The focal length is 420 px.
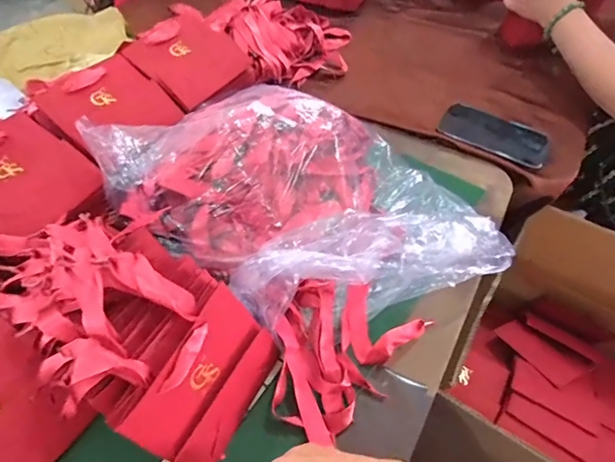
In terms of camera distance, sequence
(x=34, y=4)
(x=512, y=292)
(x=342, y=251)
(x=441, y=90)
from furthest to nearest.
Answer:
(x=34, y=4) > (x=512, y=292) > (x=441, y=90) > (x=342, y=251)

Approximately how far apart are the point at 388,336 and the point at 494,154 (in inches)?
13.44

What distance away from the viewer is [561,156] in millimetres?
640

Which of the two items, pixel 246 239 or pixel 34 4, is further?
pixel 34 4

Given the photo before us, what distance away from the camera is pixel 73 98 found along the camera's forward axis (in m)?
0.569

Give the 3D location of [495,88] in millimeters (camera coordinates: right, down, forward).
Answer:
(327, -247, 735)

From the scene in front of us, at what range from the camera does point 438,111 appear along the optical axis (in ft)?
2.268

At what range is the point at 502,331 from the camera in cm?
78.2

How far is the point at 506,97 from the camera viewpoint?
2.344 feet

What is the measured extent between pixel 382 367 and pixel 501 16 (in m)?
0.735

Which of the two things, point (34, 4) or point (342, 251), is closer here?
point (342, 251)

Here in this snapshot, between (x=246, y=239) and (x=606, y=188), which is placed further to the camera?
(x=606, y=188)

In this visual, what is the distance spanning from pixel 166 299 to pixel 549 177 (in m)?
0.556

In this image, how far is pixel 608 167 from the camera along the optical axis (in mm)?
745

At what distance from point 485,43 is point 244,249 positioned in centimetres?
62.7

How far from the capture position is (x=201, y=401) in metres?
0.380

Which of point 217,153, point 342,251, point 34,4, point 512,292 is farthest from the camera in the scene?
point 34,4

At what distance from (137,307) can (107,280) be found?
0.036 m

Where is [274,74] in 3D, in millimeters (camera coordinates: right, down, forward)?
(-57, -271, 732)

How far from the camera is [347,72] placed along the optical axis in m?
0.748

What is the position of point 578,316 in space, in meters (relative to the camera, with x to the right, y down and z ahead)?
(0.519, 0.164, 0.810)

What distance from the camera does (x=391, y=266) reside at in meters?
0.408

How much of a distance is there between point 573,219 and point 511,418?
335 millimetres
